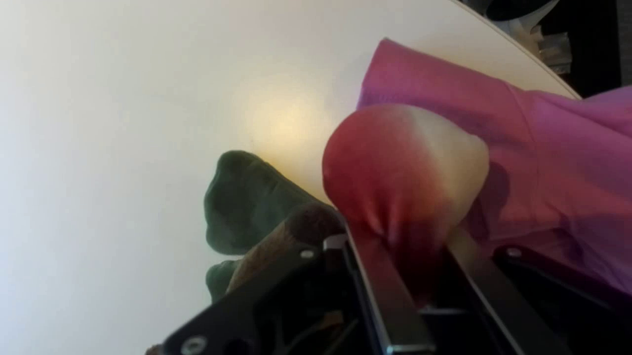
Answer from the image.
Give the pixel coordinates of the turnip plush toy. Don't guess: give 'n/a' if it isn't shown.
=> column 390, row 158
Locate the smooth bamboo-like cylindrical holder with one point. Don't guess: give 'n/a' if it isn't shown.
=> n/a
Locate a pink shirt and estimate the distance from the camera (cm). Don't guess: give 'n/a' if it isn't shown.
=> column 568, row 173, 16cm
